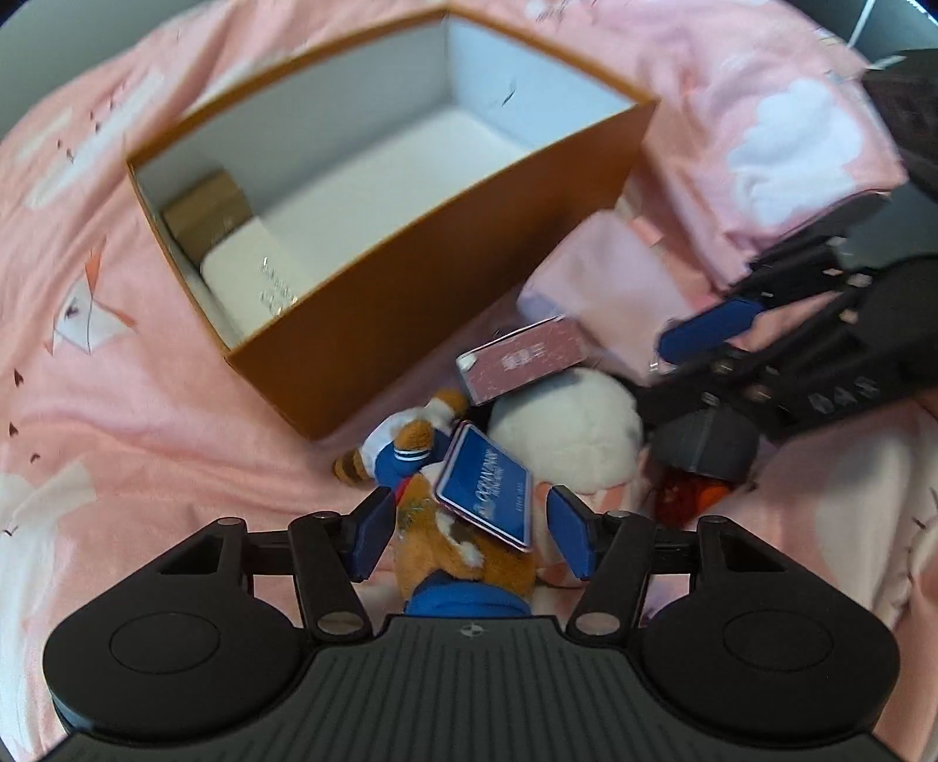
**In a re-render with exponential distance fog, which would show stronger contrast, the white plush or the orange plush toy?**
the orange plush toy

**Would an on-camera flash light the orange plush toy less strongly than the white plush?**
no

